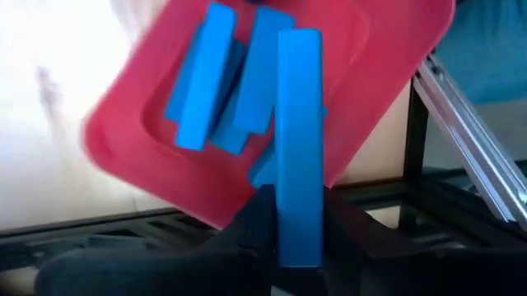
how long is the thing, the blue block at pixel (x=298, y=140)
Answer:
Roughly 7 cm.
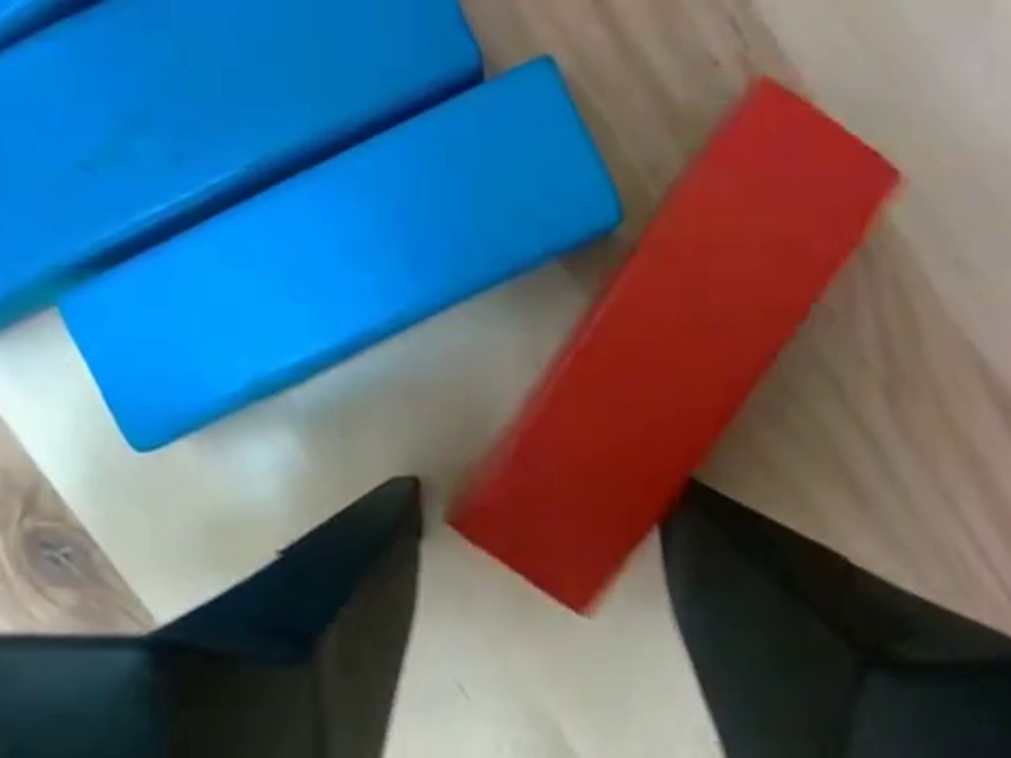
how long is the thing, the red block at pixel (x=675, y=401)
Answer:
Roughly 7 cm.
